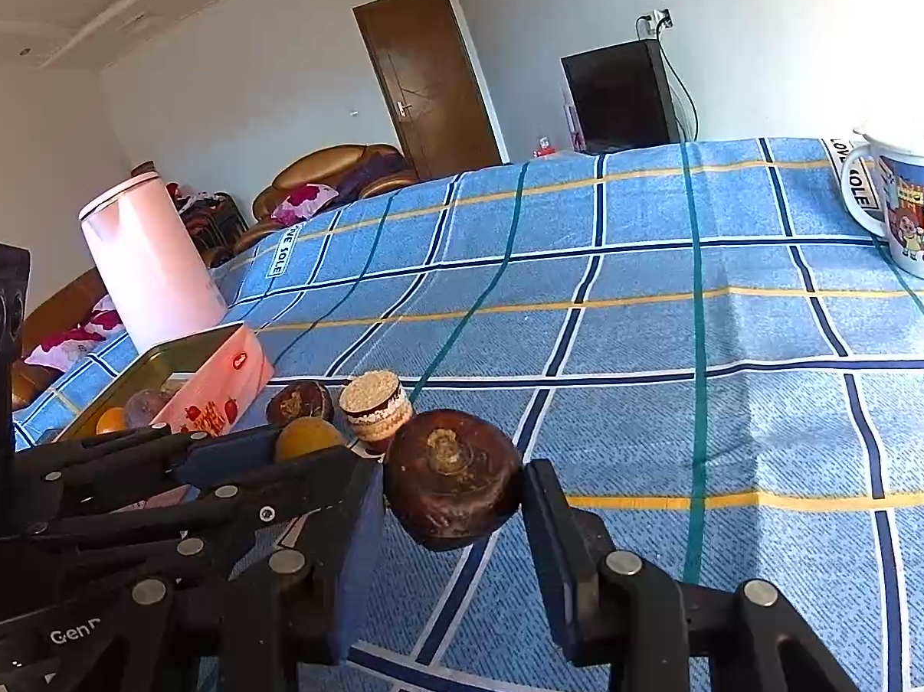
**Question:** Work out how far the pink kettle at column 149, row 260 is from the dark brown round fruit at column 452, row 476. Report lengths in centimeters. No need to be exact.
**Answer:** 51 centimeters

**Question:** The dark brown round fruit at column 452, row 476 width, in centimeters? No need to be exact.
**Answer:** 4 centimeters

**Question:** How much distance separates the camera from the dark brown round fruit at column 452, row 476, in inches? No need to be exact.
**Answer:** 4 inches

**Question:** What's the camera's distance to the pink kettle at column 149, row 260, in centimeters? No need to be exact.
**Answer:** 46 centimeters

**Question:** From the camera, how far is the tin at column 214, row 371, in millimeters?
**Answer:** 296 millimeters

